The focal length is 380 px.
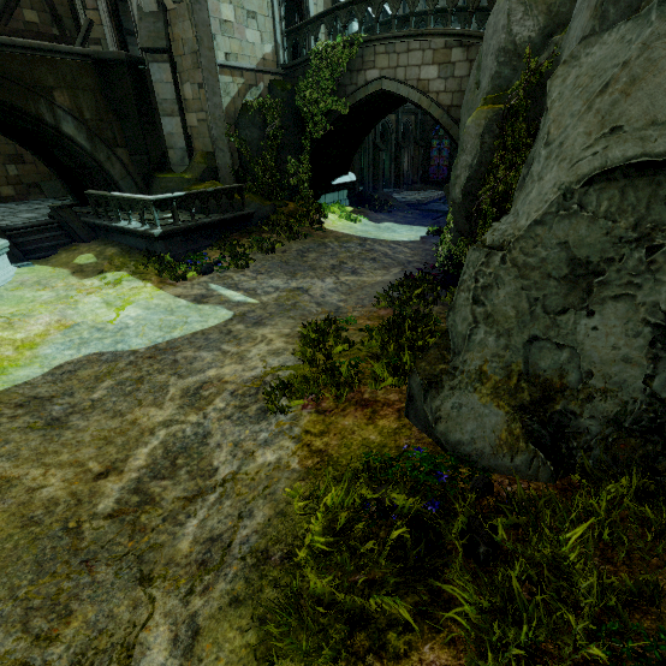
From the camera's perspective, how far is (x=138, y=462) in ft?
18.1

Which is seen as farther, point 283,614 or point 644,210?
point 644,210

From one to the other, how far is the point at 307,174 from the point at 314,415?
45.5ft

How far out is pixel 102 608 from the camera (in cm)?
384

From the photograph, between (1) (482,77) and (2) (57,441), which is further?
(1) (482,77)

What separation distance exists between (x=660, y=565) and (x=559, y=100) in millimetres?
4595

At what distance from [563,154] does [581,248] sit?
99cm

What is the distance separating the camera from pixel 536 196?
161 inches

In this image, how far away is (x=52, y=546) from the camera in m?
4.30

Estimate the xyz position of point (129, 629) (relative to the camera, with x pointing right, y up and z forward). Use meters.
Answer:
(-1.91, -2.79, 3.66)

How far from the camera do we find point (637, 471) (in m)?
2.92

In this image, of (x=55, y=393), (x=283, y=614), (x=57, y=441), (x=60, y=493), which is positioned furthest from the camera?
(x=55, y=393)

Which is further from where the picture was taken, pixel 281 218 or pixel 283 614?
pixel 281 218

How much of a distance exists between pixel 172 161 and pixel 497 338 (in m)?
15.5

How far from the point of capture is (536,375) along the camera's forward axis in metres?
4.08

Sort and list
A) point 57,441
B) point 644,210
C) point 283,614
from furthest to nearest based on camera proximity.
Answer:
point 57,441, point 644,210, point 283,614

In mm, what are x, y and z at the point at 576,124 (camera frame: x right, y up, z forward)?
(2494, 2128, 3857)

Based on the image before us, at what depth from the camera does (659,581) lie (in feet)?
8.00

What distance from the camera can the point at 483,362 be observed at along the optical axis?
14.0 ft

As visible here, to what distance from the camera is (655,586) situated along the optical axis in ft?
7.52

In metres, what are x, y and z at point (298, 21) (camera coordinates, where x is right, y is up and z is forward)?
(-1.41, 13.18, 16.63)

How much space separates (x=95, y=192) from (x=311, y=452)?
1259 centimetres

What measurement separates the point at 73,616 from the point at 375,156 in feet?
88.5
